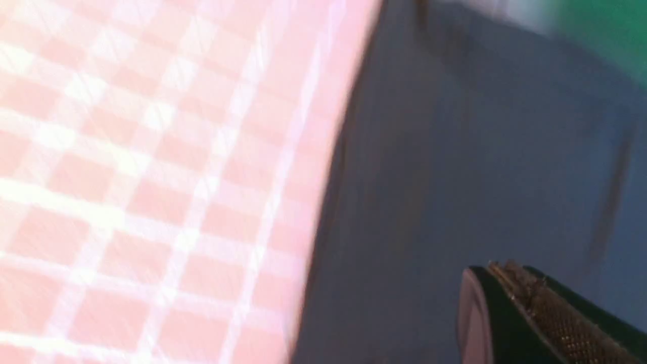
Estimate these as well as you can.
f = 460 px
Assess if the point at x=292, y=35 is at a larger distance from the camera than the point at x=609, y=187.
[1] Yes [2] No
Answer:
2
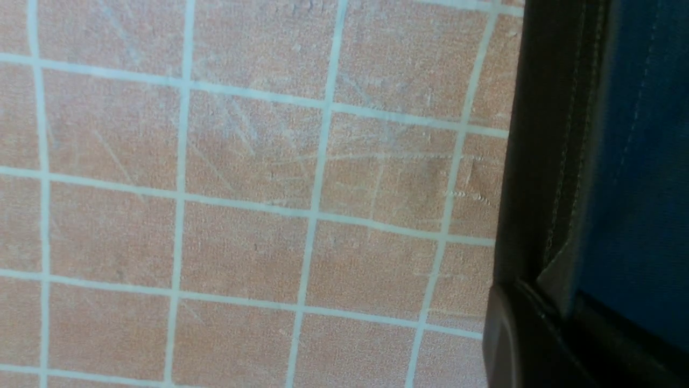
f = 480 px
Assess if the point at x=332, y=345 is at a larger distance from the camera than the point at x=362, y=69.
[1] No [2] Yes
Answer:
2
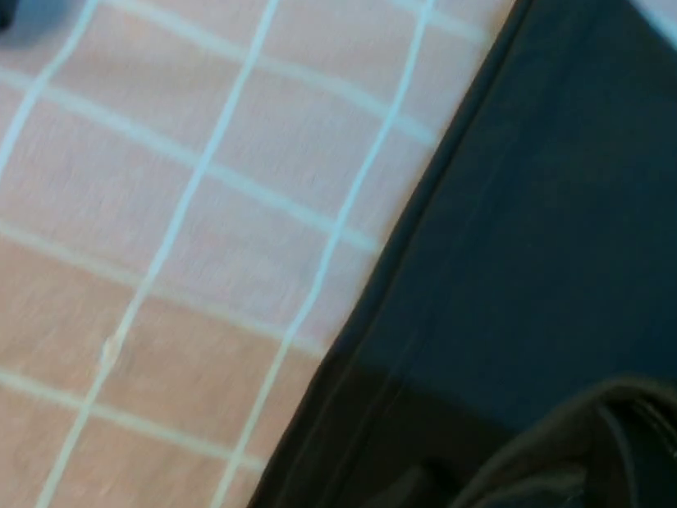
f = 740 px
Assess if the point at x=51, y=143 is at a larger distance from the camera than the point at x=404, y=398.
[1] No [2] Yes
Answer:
1
